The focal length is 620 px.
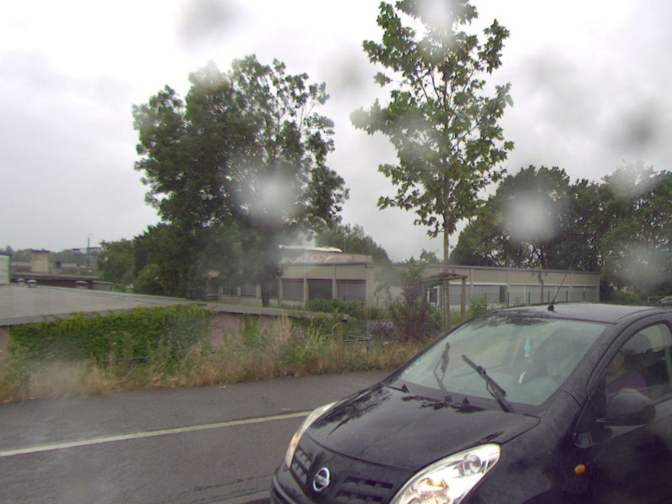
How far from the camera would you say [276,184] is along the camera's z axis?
36476 millimetres

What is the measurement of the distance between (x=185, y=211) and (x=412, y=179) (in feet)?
71.9

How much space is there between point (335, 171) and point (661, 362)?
35.8 meters

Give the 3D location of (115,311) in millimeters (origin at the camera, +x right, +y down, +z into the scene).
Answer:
(-6296, 1689, 19094)

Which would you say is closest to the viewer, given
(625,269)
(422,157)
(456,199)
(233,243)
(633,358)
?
(633,358)

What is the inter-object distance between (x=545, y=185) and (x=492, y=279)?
21628 mm

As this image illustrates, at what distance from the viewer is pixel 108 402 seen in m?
7.04

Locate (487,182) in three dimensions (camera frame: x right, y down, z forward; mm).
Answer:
(3125, -1392, 12497)

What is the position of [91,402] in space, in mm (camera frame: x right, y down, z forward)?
(-2623, 1592, 7143)

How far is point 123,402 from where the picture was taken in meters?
7.11

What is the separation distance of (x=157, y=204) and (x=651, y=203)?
47.4 meters

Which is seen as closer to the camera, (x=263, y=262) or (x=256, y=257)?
(x=256, y=257)

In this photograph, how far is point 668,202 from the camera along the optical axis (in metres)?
58.7

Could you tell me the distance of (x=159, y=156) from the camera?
32.6 meters

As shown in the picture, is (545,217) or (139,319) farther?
(545,217)

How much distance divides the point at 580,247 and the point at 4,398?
68052 millimetres

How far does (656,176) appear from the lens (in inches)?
2374

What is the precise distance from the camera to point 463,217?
1215cm

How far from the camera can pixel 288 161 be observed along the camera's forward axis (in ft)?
123

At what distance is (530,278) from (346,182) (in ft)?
84.4

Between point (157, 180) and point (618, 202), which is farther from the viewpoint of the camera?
point (618, 202)

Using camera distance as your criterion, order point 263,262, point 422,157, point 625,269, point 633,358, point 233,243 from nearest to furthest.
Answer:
point 633,358 → point 422,157 → point 263,262 → point 233,243 → point 625,269

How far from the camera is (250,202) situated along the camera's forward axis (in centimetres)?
3405
